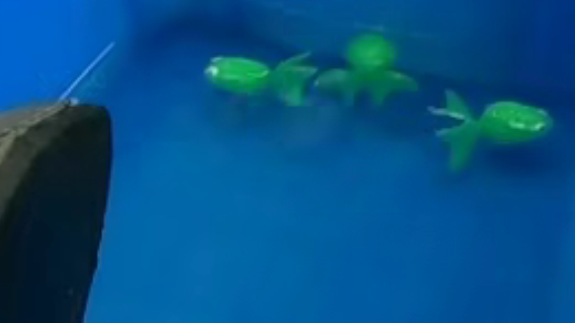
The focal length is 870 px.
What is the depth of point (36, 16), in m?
0.268
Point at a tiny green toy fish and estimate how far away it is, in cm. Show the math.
Pixel: (370, 54)
Endpoints: (349, 102), (394, 51)
Apparent size = √((394 - 349)² + (102 - 51)²) = 68 px
Real size ≈ 2.4 cm
Depth = focal length × real size / apparent size = 870 × 2.4 / 68 = 30.7 cm
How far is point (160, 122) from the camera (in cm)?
30.5
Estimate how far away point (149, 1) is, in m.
0.319
